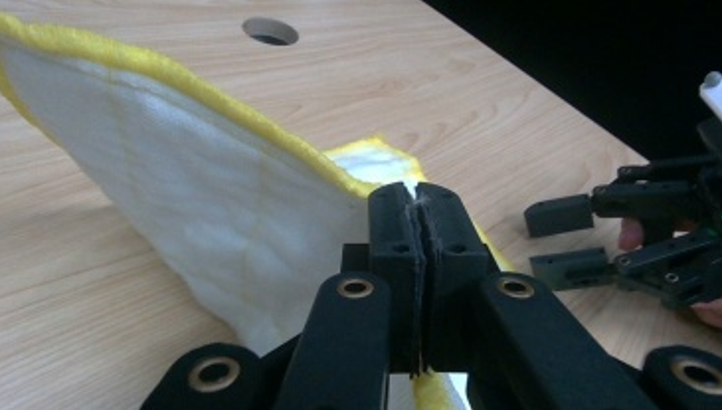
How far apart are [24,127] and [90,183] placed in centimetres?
5.5

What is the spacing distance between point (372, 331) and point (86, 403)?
153 millimetres

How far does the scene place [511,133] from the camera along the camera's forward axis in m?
0.383

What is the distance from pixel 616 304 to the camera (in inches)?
10.67

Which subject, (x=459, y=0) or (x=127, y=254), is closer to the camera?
(x=127, y=254)

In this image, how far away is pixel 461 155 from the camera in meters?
0.336

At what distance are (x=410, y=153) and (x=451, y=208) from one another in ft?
0.747

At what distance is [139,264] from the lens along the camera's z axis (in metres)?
0.202

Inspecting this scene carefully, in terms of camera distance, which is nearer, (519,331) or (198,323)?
(519,331)

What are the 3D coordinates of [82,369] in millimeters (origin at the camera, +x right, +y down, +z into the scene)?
(-107, 63, 166)

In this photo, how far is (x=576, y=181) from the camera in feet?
1.178

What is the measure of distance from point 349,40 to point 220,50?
0.426 feet

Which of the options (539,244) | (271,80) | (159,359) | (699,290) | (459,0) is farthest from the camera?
(459,0)

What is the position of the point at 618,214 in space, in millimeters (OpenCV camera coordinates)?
(162, 6, 266)

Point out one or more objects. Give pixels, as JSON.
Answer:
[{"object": "cloth", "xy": [198, 185]}]

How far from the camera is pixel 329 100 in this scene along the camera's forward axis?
33.8cm

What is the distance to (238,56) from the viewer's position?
0.345m

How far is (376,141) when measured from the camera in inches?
12.17
